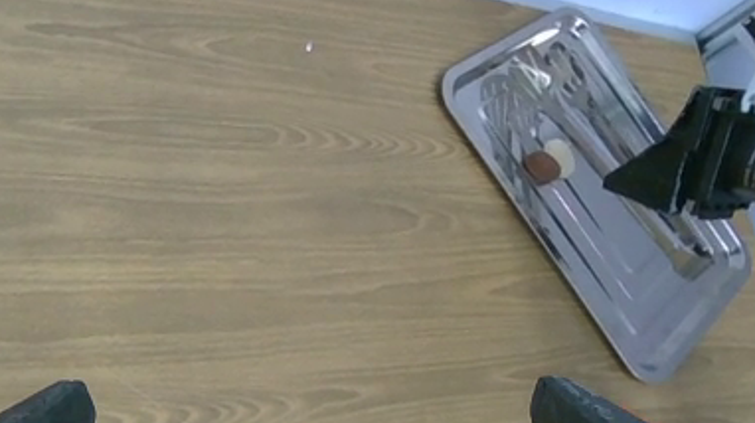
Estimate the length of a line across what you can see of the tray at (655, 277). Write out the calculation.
Real size: about 35.2 cm
Edges: (503, 40), (702, 334)
Size in pixels = sqrt((702 - 503)^2 + (334 - 40)^2) = 355 px
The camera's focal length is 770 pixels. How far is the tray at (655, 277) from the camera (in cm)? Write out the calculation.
Distance = focal length * real size / size in pixels = 770 * 35.2 / 355 = 76.3 cm
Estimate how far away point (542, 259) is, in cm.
70.3
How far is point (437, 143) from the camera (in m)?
0.69
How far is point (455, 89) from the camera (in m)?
0.71
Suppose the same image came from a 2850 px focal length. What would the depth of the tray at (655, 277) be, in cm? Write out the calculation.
Distance = focal length * real size / size in pixels = 2850 * 35.2 / 355 = 282.6 cm
